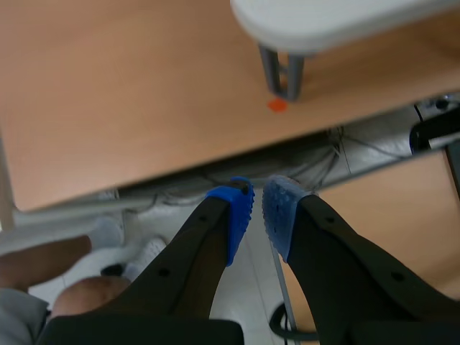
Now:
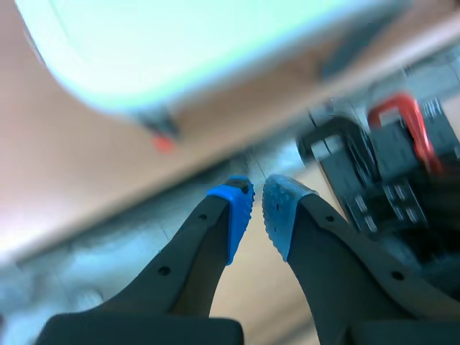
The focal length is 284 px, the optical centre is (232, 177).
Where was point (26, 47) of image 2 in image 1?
out of view
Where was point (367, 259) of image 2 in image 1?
on the gripper
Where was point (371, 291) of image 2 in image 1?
on the gripper
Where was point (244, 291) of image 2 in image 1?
hidden
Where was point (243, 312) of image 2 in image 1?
hidden
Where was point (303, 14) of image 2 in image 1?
out of view
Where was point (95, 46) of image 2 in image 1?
out of view
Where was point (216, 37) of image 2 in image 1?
out of view
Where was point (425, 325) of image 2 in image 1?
on the gripper
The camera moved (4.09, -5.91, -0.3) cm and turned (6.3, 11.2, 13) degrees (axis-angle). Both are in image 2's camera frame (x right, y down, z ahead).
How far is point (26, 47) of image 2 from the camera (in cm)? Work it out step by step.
Match in image 1: out of view, so can't triangulate
Depth by eye: about 41.1 cm
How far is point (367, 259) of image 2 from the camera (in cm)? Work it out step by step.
Match in image 1: it moves with the camera, so can't triangulate
Depth by eye: about 6.9 cm
